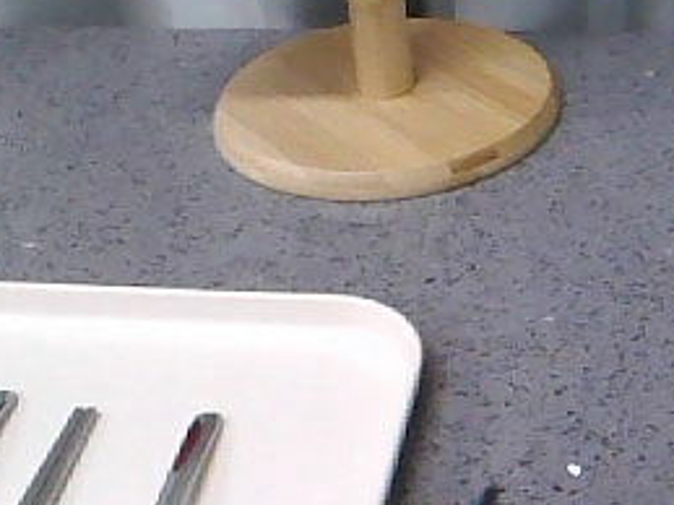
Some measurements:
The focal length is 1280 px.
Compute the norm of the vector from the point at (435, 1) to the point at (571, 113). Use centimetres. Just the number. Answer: 11.8
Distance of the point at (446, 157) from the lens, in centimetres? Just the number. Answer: 50.2
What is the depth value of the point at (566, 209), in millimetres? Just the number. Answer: 485
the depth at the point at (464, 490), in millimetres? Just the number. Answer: 369
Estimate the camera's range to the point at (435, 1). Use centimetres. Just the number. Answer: 63.0
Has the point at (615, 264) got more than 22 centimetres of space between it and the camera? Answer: yes
